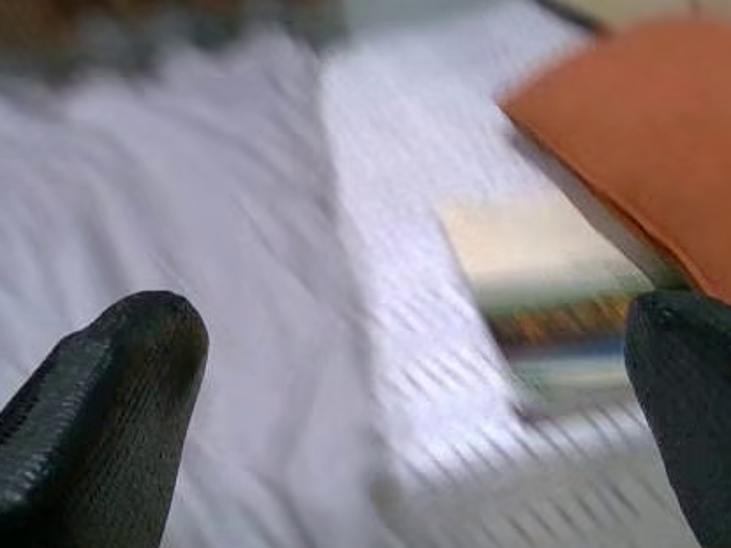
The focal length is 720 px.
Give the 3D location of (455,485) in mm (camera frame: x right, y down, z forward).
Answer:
(60, 143, 481)

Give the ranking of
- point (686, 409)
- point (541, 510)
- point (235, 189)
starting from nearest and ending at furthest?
1. point (686, 409)
2. point (541, 510)
3. point (235, 189)

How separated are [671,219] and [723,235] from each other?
4.9cm

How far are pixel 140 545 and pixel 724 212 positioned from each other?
486 millimetres

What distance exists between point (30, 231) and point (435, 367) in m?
0.522

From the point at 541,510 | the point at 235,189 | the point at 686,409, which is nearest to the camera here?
the point at 686,409

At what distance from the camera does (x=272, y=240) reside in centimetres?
69.4

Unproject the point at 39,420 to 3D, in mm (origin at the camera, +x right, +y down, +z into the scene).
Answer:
(-30, 14, 66)

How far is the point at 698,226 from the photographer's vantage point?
49.1 centimetres

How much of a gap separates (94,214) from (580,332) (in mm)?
562

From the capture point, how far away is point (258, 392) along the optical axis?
21.25 inches

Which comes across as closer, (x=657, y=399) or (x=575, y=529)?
(x=657, y=399)

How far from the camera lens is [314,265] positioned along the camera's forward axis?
2.196ft

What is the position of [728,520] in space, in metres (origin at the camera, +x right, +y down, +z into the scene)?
(0.039, 0.027, 0.077)

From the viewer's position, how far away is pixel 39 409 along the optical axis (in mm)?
68

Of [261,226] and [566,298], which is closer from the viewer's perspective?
[566,298]

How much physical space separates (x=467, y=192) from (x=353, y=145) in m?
0.193

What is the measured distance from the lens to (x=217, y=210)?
76.3cm

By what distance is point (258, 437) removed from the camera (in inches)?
19.97

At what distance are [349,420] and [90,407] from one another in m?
0.448

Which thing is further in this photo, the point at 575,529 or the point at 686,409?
the point at 575,529

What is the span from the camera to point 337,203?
29.86 inches

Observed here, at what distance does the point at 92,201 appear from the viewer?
838mm
